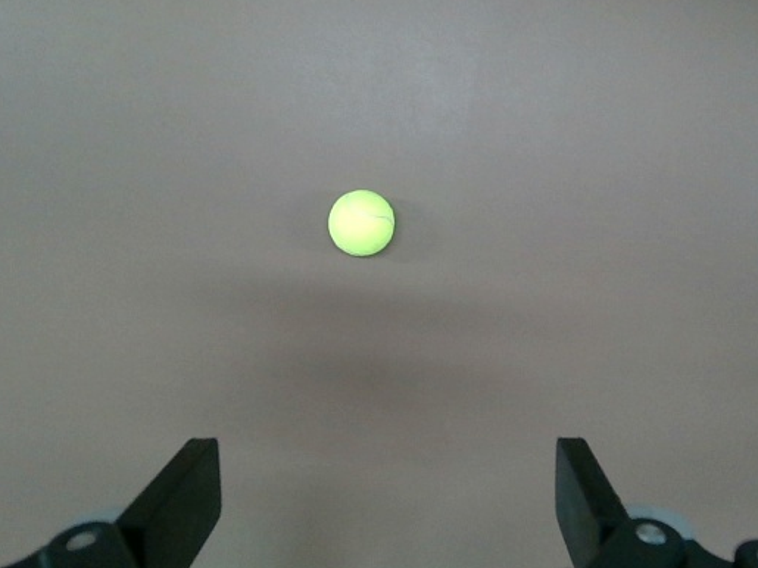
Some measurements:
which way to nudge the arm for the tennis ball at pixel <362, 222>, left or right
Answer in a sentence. The lateral correction needed for the tennis ball at pixel <362, 222> is to the left.
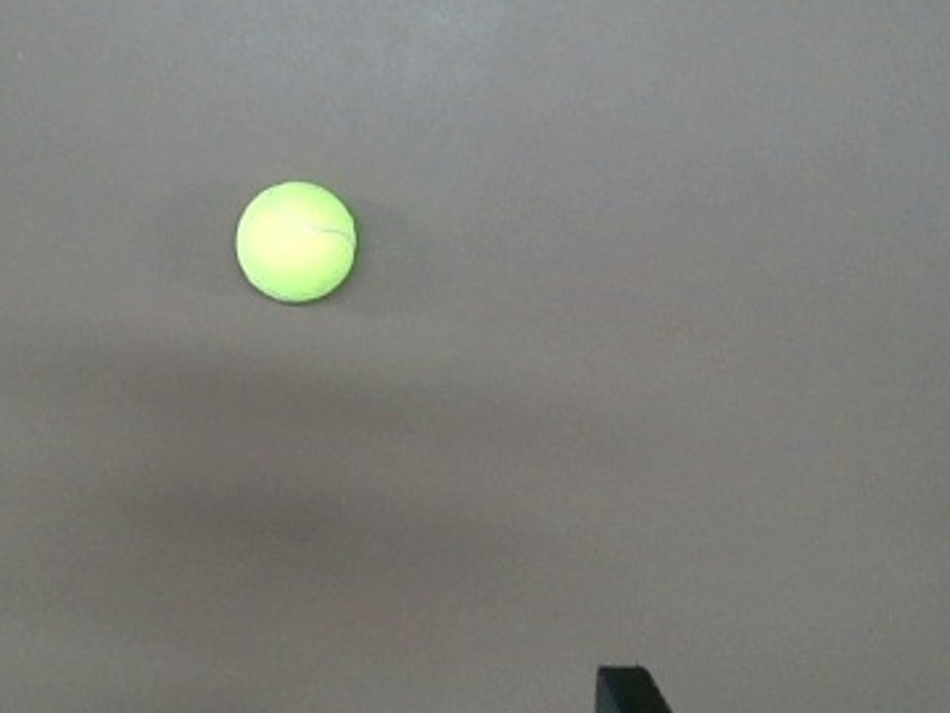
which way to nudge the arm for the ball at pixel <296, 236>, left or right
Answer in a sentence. The lateral correction needed for the ball at pixel <296, 236> is to the left.
